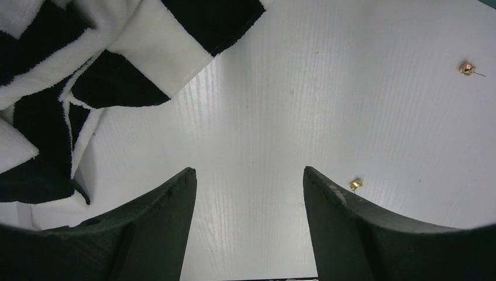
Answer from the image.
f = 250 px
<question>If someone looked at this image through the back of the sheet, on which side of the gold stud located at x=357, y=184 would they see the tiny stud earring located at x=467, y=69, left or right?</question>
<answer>Left.</answer>
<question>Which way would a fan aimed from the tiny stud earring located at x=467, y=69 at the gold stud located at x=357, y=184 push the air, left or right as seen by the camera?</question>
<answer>Left.</answer>
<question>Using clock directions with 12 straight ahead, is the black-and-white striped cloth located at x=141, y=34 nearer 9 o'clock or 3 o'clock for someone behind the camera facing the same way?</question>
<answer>9 o'clock.</answer>
